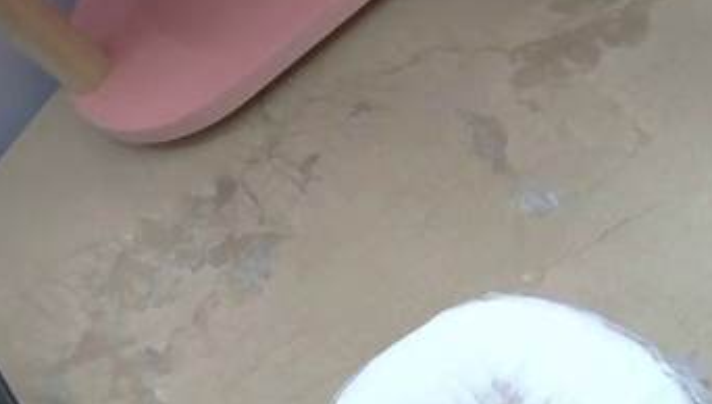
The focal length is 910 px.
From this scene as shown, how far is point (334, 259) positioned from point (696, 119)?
15.7cm

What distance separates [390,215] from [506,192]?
0.05m

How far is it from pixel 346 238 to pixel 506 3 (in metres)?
0.13

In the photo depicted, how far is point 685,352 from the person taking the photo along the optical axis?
0.34 m

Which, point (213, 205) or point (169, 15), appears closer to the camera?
point (213, 205)

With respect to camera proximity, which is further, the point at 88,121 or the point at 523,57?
the point at 88,121

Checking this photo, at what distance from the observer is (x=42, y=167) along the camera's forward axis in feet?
1.83

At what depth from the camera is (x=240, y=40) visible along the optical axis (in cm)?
48.5

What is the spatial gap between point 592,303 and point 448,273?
0.06m

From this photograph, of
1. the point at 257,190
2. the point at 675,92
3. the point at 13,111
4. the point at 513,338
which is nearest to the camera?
the point at 513,338

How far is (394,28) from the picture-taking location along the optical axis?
475 millimetres

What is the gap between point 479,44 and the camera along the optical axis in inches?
17.52

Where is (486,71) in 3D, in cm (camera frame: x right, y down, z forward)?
(5.6, -5.8, 43.6)

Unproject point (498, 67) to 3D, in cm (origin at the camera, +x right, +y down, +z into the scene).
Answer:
(6.2, -6.0, 43.4)

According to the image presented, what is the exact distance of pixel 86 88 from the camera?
1.698ft

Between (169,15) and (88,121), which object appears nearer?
(169,15)

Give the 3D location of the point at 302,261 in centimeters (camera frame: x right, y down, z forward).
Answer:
(-2.6, 2.8, 43.3)

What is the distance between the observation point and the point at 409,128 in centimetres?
44.1

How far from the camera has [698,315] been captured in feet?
1.13

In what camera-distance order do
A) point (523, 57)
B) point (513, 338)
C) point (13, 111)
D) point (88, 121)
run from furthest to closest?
point (13, 111)
point (88, 121)
point (523, 57)
point (513, 338)

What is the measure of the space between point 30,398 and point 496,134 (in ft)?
0.92

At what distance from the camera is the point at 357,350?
39.8 centimetres

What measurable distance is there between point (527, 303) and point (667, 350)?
10.6cm
